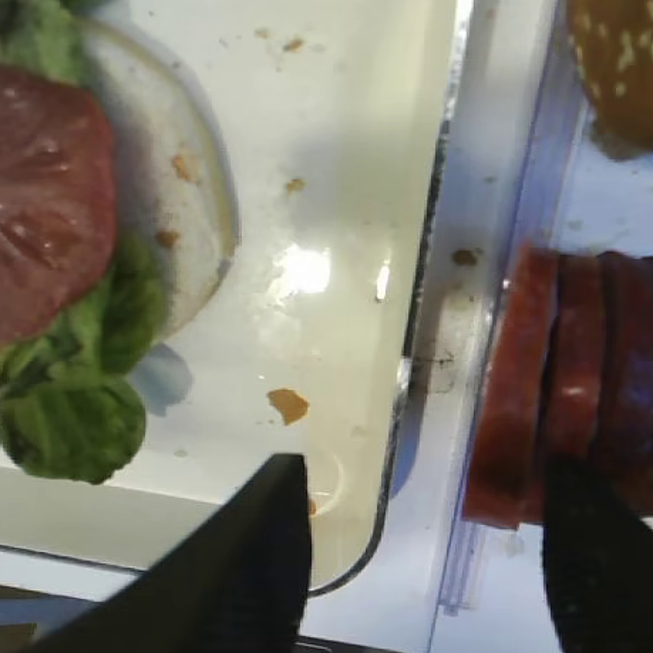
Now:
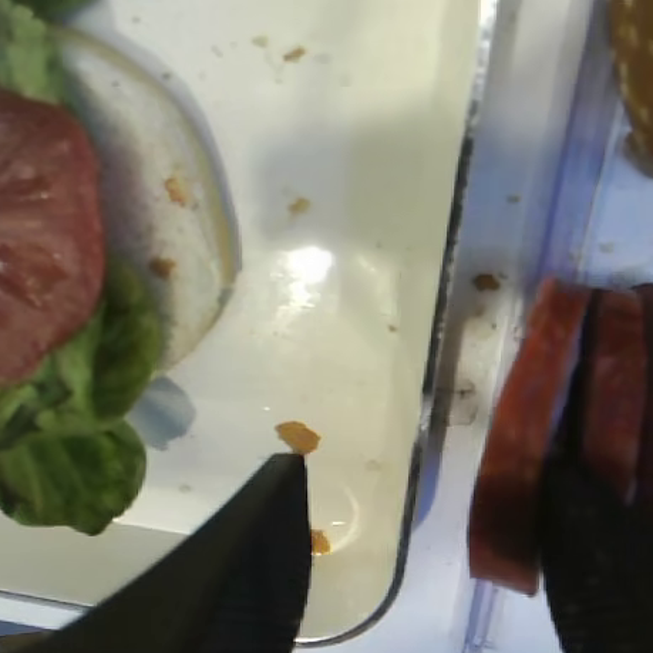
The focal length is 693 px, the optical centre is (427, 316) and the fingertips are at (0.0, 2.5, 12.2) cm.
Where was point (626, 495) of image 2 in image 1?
[589, 432]
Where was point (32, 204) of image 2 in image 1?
[52, 175]
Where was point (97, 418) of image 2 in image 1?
[103, 372]
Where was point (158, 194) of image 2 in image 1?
[166, 170]
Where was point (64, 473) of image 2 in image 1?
[70, 428]
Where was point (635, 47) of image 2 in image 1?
[587, 31]
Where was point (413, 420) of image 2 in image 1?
[393, 383]
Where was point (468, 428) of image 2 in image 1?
[447, 395]
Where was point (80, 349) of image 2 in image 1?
[91, 306]
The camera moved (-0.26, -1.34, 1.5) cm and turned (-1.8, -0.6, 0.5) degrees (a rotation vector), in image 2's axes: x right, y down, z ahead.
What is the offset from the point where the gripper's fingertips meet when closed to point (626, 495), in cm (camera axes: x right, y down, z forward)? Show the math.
Same point in image 1: (589, 432)
Lens distortion: small
Without the rotation = (589, 432) rotated by (1.8, 0.6, -0.5) degrees = (597, 409)
Parallax in y = 409 − 495 = -86 px
Pixels from centre = 409 − 316 = 93 px
Depth = (focal length × move down − pixels from centre × move ahead) ÷ parallax = (693 × (-1.34) − 93 × 1.5) ÷ (-86) = (-928.62 − 139.5) ÷ (-86) = -1068.12 ÷ (-86) = 12.4 cm
Right of the camera = (x − centre x) × depth ÷ focal length = (626 − 427) × 12.4 ÷ 693 = 3.6 cm
Down from the camera = (y − centre y) × depth ÷ focal length = (495 − 316) × 12.4 ÷ 693 = 3.2 cm
From the fingertips = (right, down, depth) − fingertips = (3.6, 3.2, 12.4) − (0.0, 2.5, 12.2) = (3.6, 0.7, 0.2) cm
Would closing now pinch that exact spot? maybe
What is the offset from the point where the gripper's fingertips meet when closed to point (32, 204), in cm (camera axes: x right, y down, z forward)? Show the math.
Same point in image 1: (52, 175)
Lens distortion: small
Without the rotation = (52, 175) rotated by (1.8, 0.6, -0.5) degrees = (58, 156)
Parallax in y = 156 − 204 = -48 px
Pixels from centre = 156 − 316 = -160 px
Depth = (focal length × move down − pixels from centre × move ahead) ÷ parallax = (693 × (-1.34) − (-160) × 1.5) ÷ (-48) = (-928.62 − (-240)) ÷ (-48) = -688.62 ÷ (-48) = 14.3 cm
Right of the camera = (x − centre x) × depth ÷ focal length = (32 − 427) × 14.3 ÷ 693 = -8.2 cm
Down from the camera = (y − centre y) × depth ÷ focal length = (204 − 316) × 14.3 ÷ 693 = -2.3 cm
From the fingertips = (right, down, depth) − fingertips = (-8.2, -2.3, 14.3) − (0.0, 2.5, 12.2) = (-8.2, -4.8, 2.1) cm
Would closing now pinch that exact spot? no
